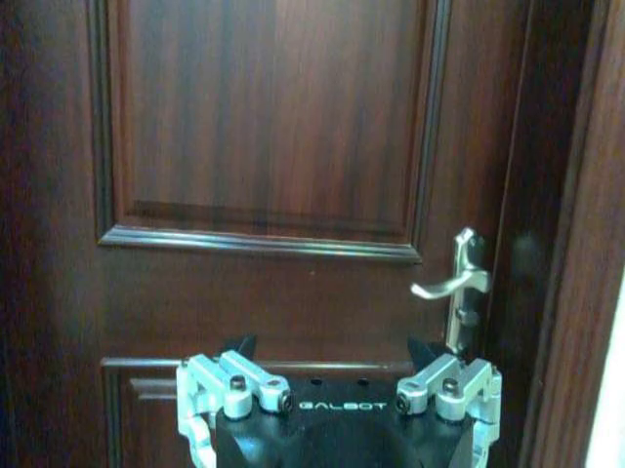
1. Which object, the surface at (559, 292) or the surface at (407, 286), has more distance to the camera?
[A] the surface at (559, 292)
[B] the surface at (407, 286)
B
2. Is the gap between the camera and the surface at (462, 87) smaller than 87 cm?
[A] Yes
[B] No
A
3. I need the actual distance from the surface at (407, 286) to the surface at (277, 118), not the on-screen one.
[A] 25.0 cm
[B] 99.8 cm
[C] 50.0 cm
A
4. How far away does the surface at (151, 215) sit from the point where this was shot?
[A] 18.9 cm
[B] 40.7 cm
[C] 8.8 cm
[D] 4.1 cm
B
5. the camera and the surface at (253, 59) more than 20 cm apart?
[A] Yes
[B] No
A
